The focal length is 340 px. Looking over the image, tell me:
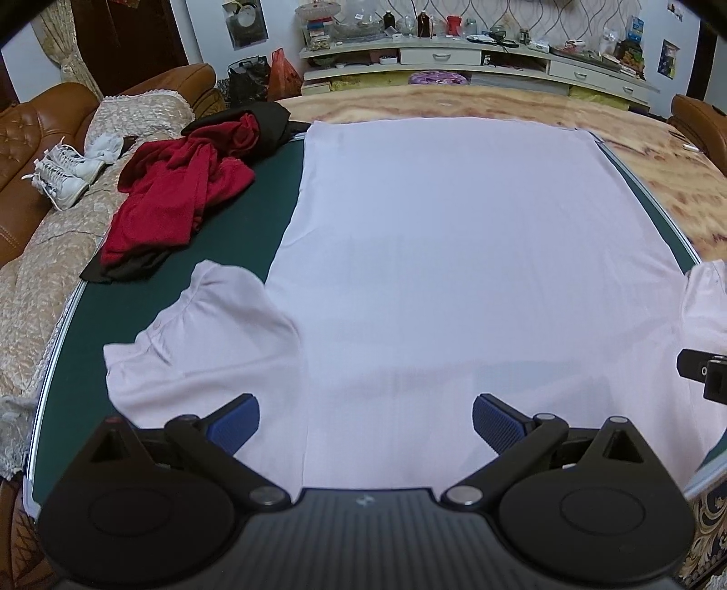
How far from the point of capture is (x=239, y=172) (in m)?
0.41

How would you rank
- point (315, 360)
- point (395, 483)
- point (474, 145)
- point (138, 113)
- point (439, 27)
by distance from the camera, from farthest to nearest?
point (439, 27)
point (138, 113)
point (474, 145)
point (315, 360)
point (395, 483)

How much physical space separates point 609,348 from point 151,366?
1.374ft

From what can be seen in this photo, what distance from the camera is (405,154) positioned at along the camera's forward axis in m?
0.43

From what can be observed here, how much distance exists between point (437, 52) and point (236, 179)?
1.82 m

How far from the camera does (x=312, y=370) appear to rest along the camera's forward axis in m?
0.26

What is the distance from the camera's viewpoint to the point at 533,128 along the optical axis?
0.48 metres

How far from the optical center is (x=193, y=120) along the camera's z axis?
3.583ft

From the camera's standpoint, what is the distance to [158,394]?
24.6cm

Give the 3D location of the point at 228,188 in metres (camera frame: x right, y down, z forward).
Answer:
(-0.182, -0.163, 0.394)

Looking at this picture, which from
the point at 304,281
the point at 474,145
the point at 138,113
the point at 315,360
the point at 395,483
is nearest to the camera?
the point at 395,483

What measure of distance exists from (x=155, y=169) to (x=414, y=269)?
18.20 inches

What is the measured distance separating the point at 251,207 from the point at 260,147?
0.12 metres

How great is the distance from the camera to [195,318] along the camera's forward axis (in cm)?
30.0

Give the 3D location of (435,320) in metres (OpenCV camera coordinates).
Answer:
(0.058, 0.007, 0.281)

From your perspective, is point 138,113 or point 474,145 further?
point 138,113

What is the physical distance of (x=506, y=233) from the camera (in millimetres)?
333

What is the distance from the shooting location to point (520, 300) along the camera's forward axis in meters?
0.28

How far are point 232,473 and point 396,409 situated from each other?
7.26 inches

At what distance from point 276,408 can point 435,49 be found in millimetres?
2078

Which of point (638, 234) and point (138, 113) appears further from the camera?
point (138, 113)

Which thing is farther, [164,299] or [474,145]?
[474,145]

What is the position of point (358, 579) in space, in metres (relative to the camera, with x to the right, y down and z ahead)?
(-0.001, 0.039, 0.038)
